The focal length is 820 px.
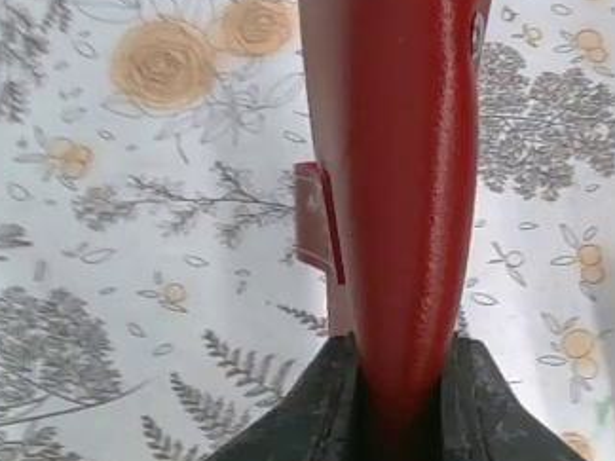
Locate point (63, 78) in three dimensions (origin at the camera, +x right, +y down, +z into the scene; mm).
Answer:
(-94, -59, 336)

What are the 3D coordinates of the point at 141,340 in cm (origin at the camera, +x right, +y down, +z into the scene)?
(-6.0, 4.1, 30.9)

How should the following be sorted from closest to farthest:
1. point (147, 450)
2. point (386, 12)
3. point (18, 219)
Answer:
1. point (386, 12)
2. point (147, 450)
3. point (18, 219)

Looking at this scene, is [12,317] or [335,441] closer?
[335,441]

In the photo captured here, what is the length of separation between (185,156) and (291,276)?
0.207 feet

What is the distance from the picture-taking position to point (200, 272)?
316 mm

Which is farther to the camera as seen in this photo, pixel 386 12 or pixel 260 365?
pixel 260 365

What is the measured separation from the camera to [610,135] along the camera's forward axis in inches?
13.07

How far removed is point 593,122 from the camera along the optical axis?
33.3cm

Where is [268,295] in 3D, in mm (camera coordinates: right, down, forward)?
(-14, 25, 314)

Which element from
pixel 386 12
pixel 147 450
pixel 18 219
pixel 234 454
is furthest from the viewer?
pixel 18 219

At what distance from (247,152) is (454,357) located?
0.22 meters

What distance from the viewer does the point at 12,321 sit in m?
0.31

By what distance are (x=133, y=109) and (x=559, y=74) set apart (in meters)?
0.17

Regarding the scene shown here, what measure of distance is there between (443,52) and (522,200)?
0.22 metres

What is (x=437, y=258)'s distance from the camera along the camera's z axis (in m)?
0.12

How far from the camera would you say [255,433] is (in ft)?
0.32

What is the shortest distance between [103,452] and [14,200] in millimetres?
100

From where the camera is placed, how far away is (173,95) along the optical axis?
0.34 m

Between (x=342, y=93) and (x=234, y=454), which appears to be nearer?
(x=234, y=454)

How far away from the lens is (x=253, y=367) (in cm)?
30.7

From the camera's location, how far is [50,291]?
1.031 feet

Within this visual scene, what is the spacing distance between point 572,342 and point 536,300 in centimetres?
2.2
